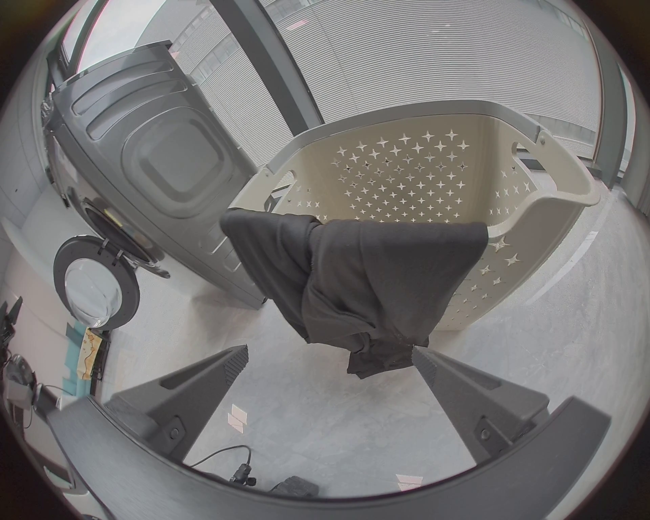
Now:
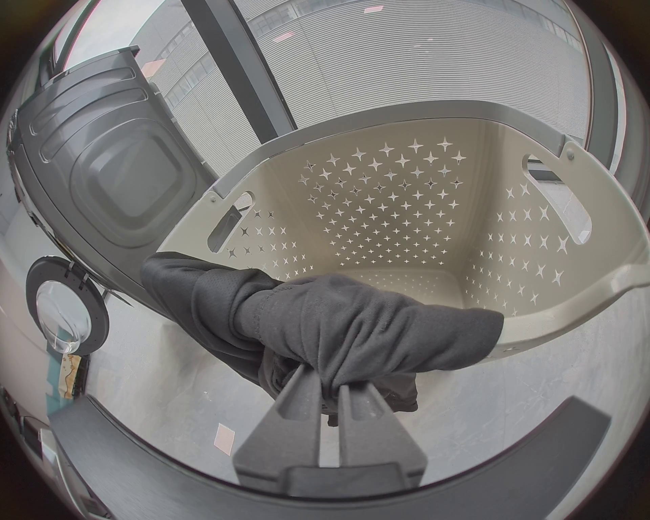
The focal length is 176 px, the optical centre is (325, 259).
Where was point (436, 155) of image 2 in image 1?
[444, 144]
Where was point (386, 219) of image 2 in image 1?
[404, 196]
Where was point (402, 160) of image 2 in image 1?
[417, 147]
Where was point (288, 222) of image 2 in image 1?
[321, 198]
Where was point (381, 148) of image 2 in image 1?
[400, 138]
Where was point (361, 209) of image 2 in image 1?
[382, 188]
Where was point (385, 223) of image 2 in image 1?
[403, 201]
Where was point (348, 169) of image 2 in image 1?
[374, 154]
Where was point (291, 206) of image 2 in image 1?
[324, 184]
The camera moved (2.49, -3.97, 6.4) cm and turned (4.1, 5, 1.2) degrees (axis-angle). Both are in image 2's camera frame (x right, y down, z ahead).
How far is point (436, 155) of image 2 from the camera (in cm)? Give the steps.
Match in image 1: (444, 144)
Lens distortion: too large to triangulate
Estimated depth ~ 19.6 cm
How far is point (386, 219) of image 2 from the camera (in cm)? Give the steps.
Match in image 1: (404, 196)
Lens distortion: too large to triangulate
Estimated depth ~ 31.5 cm
